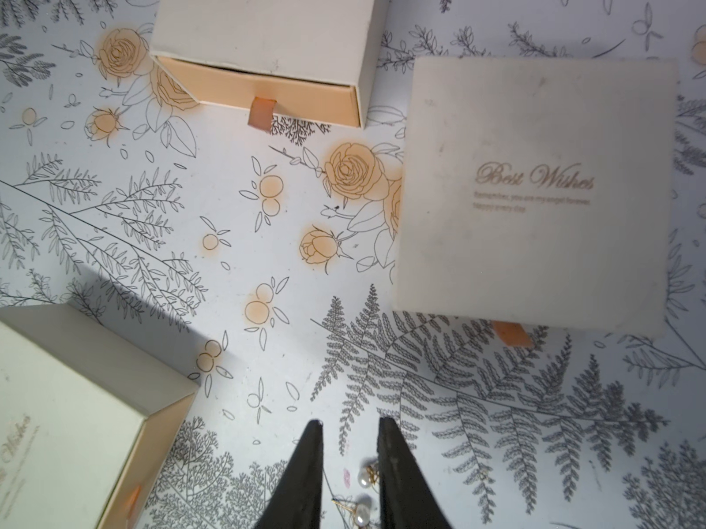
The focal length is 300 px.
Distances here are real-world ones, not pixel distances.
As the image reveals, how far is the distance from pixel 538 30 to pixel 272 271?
0.553 ft

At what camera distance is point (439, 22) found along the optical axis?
0.148 metres

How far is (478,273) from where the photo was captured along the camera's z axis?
10.8cm

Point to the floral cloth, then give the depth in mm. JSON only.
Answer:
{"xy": [241, 220], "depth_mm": 154}

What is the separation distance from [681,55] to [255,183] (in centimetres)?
20.6

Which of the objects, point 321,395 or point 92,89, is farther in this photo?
point 92,89

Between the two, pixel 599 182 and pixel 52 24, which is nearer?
pixel 599 182

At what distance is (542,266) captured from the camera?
10.7cm

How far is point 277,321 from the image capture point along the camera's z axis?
14.9cm

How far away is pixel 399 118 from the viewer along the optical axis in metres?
0.148

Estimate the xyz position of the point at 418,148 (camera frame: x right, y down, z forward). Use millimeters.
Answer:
(25, -40, 112)

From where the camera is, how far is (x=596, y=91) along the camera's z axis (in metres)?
0.107

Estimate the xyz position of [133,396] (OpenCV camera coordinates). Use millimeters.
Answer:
(-94, 53, 125)

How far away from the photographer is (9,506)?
0.121 m

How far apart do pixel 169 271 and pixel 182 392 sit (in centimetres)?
5.9

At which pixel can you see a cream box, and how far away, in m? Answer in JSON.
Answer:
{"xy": [34, 413], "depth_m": 0.122}

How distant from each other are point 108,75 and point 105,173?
53 mm

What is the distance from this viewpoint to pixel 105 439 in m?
0.118

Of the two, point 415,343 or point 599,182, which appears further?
point 415,343
